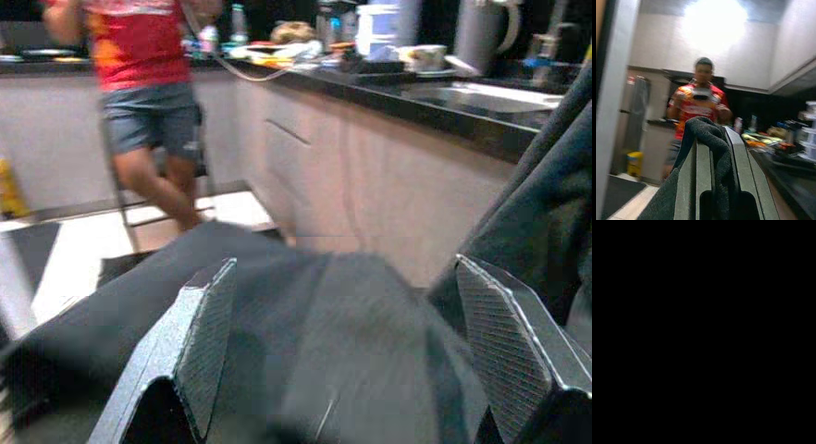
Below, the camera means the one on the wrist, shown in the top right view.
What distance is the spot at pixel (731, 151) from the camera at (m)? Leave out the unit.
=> 0.084
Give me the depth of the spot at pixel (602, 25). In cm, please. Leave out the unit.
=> 92.2
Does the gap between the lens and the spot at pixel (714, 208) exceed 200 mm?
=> no
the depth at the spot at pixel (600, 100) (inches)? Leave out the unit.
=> 38.6
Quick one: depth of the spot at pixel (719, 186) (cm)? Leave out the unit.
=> 7.2
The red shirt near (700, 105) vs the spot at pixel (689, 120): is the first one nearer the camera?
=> no
